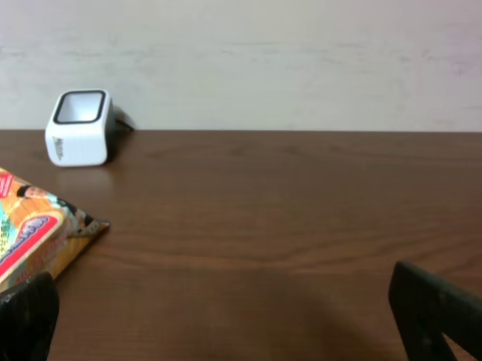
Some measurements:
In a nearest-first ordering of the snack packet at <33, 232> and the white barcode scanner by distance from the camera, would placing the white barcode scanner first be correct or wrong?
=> Wrong.
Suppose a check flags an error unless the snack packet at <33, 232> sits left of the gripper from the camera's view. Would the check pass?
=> Yes.
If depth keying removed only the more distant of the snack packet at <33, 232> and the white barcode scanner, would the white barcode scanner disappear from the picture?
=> Yes.
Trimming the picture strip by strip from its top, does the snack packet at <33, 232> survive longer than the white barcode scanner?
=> Yes.
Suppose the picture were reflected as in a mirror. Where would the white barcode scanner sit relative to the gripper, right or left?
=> Right.
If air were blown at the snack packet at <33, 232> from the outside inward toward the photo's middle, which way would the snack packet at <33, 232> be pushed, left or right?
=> Right.
